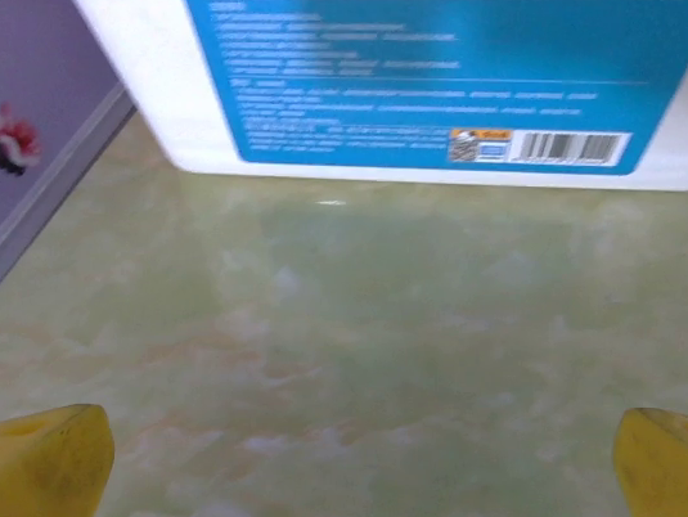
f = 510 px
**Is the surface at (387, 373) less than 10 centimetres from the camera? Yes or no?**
No

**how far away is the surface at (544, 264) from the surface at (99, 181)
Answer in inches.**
9.1 inches

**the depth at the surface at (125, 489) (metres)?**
0.177 metres

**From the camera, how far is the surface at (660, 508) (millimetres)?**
79 millimetres

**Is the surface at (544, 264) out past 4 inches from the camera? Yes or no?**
Yes

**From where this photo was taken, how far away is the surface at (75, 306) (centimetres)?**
22.5 centimetres

